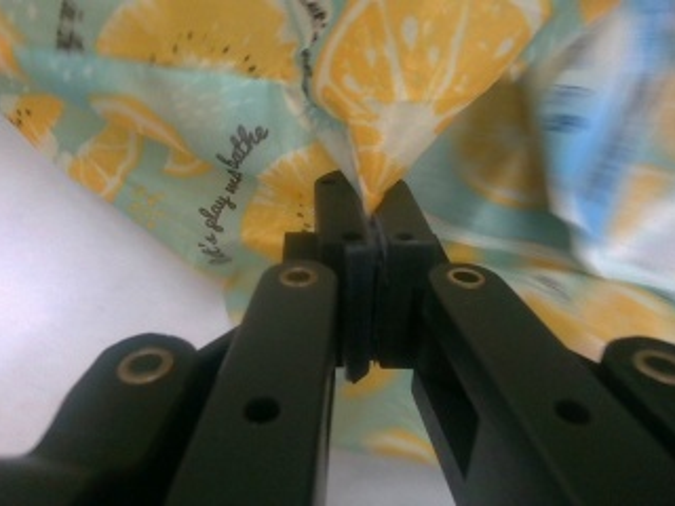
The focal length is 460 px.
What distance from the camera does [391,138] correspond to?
0.104 metres

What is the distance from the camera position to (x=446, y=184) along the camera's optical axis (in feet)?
0.503

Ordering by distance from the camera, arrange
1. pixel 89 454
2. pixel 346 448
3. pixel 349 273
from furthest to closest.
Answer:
pixel 346 448 → pixel 349 273 → pixel 89 454

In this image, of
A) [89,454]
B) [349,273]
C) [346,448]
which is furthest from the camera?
[346,448]

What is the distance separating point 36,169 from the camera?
0.474 ft

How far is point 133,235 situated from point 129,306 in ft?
0.074

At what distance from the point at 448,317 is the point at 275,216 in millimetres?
77

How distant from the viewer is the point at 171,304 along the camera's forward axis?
0.459ft

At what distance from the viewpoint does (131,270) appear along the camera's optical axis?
0.141 metres

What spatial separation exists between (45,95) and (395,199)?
4.57 inches

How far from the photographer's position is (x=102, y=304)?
13.8cm

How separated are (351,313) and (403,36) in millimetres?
60

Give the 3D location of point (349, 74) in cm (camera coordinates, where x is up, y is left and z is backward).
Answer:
(3.9, -0.3, -10.0)

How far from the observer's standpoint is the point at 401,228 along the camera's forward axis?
0.091 m

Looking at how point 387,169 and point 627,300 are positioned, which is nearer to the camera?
point 387,169

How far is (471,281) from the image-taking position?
0.082 m

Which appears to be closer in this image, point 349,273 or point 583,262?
point 349,273

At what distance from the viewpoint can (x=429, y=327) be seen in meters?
0.082

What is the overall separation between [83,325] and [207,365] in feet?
0.299

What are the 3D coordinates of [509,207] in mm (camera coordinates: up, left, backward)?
(15, -57, -152)

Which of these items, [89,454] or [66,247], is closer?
[89,454]

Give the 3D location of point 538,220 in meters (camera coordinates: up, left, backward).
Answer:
(0.011, -0.066, -0.152)
